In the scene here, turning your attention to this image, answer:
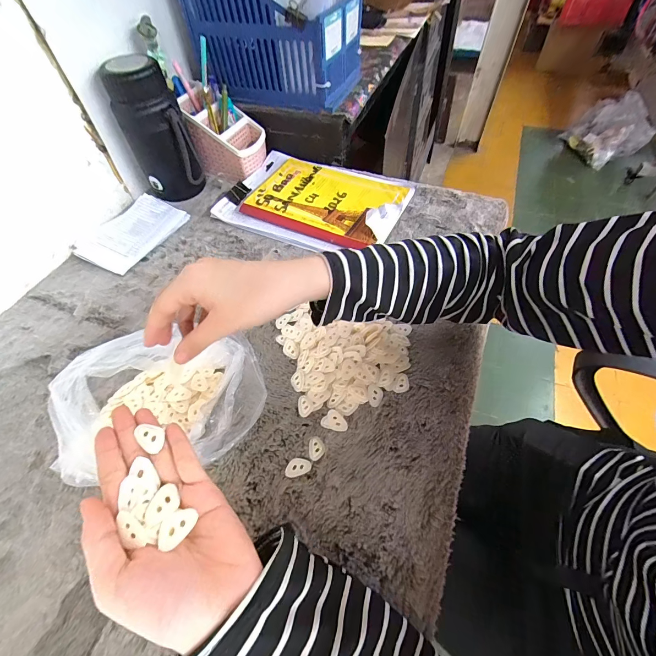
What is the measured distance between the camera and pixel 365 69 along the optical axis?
691mm

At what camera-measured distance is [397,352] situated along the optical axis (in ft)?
1.30

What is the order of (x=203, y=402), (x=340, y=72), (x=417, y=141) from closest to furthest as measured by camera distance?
(x=203, y=402) → (x=340, y=72) → (x=417, y=141)

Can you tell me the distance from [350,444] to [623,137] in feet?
7.67

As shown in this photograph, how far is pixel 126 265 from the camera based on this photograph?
1.672ft

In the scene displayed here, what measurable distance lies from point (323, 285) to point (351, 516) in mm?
214

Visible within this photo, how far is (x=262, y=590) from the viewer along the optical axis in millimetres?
202

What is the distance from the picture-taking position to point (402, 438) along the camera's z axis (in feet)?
1.12

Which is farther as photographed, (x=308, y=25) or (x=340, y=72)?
(x=340, y=72)

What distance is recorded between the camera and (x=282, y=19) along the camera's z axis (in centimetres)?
50.3

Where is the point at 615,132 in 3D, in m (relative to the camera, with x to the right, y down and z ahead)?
(1.521, -1.035, 1.738)

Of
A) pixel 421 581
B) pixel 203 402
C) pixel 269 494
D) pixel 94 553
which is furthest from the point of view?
pixel 203 402

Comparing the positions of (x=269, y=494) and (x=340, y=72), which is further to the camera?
(x=340, y=72)

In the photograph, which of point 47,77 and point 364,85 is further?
point 364,85

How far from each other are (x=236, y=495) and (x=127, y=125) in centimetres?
56.5

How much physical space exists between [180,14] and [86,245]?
0.43 metres

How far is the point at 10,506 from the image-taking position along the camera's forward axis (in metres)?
0.32

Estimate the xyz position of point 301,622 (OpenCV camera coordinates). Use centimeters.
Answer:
(-1.6, 18.6, 20.7)

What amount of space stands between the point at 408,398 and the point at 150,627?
28.0 centimetres

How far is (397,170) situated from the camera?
4.319 ft

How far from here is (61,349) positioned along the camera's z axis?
42.2 centimetres

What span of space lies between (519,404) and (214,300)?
112.9 centimetres

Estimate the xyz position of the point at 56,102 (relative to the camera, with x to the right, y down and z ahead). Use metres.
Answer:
(-0.382, -0.317, 0.462)
